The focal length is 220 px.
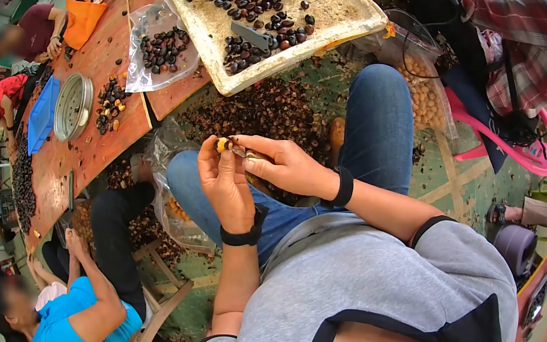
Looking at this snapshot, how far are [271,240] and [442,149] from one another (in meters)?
0.84

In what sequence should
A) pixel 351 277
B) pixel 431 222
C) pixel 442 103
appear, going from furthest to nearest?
pixel 442 103
pixel 431 222
pixel 351 277

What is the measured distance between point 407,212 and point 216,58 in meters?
0.49

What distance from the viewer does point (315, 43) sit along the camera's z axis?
1.312ft

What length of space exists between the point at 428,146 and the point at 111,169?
1.56m

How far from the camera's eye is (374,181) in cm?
39.1

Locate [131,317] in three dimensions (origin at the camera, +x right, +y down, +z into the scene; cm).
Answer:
(-47.6, 47.8, 48.2)

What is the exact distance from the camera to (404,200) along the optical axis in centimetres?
29.9

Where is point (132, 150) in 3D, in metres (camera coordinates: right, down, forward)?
(-0.717, -0.112, 0.935)

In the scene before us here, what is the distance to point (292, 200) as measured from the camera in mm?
803

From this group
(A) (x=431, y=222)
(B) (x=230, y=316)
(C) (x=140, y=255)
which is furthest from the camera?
(C) (x=140, y=255)

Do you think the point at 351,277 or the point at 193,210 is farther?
the point at 193,210

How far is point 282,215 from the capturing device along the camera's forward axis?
1.575ft

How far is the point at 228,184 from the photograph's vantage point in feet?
0.98

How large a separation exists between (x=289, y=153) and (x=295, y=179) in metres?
0.04

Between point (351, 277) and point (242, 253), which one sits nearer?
point (351, 277)

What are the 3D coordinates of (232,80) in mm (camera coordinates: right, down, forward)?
(-86, -190, 422)

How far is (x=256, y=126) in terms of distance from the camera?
79.9 cm

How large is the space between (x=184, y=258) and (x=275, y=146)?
0.87 meters

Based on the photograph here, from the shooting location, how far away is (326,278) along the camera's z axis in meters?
0.23

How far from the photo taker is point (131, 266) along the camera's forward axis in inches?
21.10

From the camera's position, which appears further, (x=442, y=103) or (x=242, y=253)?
(x=442, y=103)

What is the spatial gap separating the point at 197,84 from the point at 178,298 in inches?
32.78
